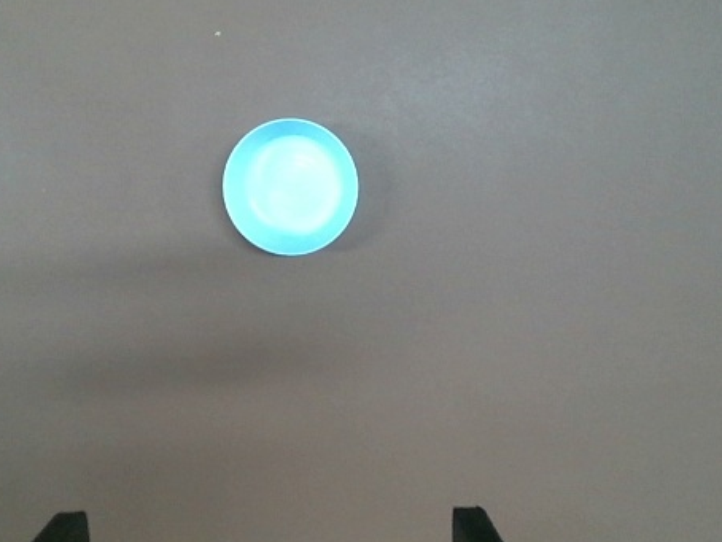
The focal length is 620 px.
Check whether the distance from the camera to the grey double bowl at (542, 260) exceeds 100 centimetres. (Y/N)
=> not visible
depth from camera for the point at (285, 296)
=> roughly 60.5 centimetres
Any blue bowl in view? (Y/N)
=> Y
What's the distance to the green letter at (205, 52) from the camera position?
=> not in the image
